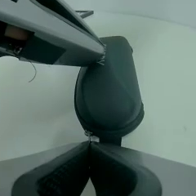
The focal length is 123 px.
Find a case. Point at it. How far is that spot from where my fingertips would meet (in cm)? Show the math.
Where the fingertips would meet: pixel (85, 141), depth ≈ 10.7 cm
Case: pixel (109, 93), depth ≈ 10.7 cm
Forward = object depth − fingertip depth = 10.7 − 10.7 = 0.0 cm
Right of the fingertips ≈ 2.1 cm
Down from the fingertips ≈ -4.4 cm
Distance = √(forward² + right² + down²) = √(0.0² + 2.1² + (-4.4)²) = 4.9 cm
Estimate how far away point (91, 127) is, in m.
0.11
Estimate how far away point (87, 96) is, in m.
0.11
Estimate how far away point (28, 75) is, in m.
0.23
